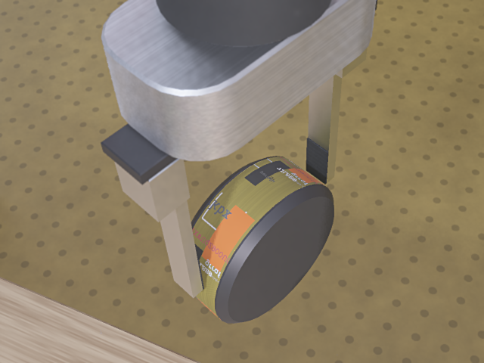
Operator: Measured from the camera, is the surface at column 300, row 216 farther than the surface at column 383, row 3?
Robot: no
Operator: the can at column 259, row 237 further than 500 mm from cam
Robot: no
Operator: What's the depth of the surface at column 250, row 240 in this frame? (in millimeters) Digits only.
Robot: 342
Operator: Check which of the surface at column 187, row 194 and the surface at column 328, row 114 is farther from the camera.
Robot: surface at column 328, row 114
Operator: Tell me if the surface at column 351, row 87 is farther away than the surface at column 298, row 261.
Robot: yes
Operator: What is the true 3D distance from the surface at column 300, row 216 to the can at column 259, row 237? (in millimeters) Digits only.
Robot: 29
